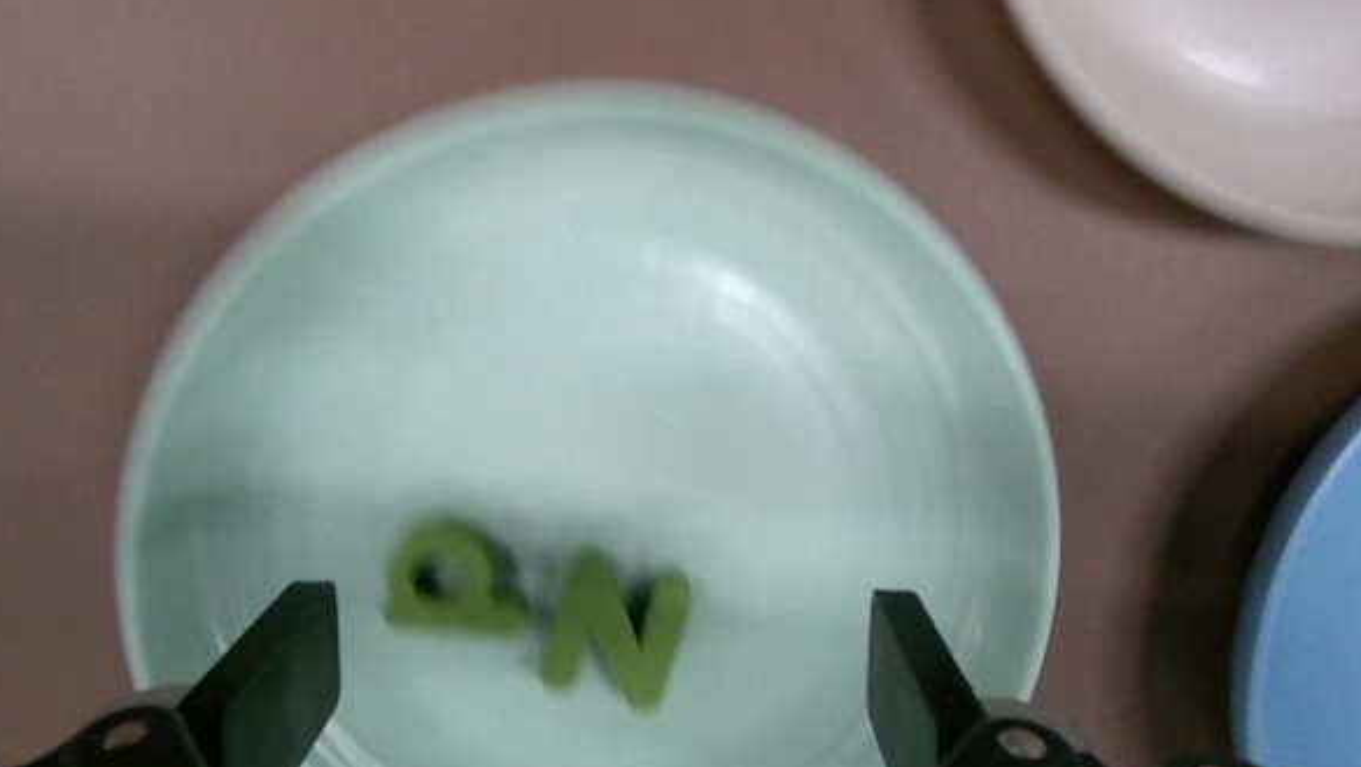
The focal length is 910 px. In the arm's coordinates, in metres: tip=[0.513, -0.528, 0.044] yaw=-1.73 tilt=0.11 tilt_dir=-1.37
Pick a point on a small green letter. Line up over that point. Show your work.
Small green letter: pixel (439, 581)
Where the gripper would land: (599, 564)
Error right in the image ≈ -0.036 m
Error up in the image ≈ -0.004 m
Image right, in the arm's axes = (cos(yaw), sin(yaw)) = (cos(-1.73), sin(-1.73)) = (-0.159, -0.987)
Image up, in the arm's axes = (-sin(yaw), cos(yaw)) = (0.987, -0.159)
Move = error right × image right + error up × image up = -0.036 × (-0.159, -0.987) + (-0.004) × (0.987, -0.159) = (0.002, 0.036) m
Goal = tip + move = (0.513, -0.528) + (0.002, 0.036) = (0.515, -0.492) m
Distance to move = √(0.002² + 0.036²) = 0.036 m
Lined up before the move (within 0.02 m)? 0.036 ≥ 0.02, so no
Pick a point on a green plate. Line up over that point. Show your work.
Green plate: pixel (625, 320)
Where the gripper would land: (599, 564)
Error right in the image ≈ 0.007 m
Error up in the image ≈ 0.053 m
Image right, in the arm's axes = (cos(yaw), sin(yaw)) = (cos(-1.73), sin(-1.73)) = (-0.159, -0.987)
Image up, in the arm's axes = (-sin(yaw), cos(yaw)) = (0.987, -0.159)
Move = error right × image right + error up × image up = 0.007 × (-0.159, -0.987) + 0.053 × (0.987, -0.159) = (0.051, -0.015) m
Goal = tip + move = (0.513, -0.528) + (0.051, -0.015) = (0.564, -0.543) m
Distance to move = √(0.051² + (-0.015)²) = 0.053 m
Lined up before the move (within 0.02 m)? 0.053 ≥ 0.02, so no
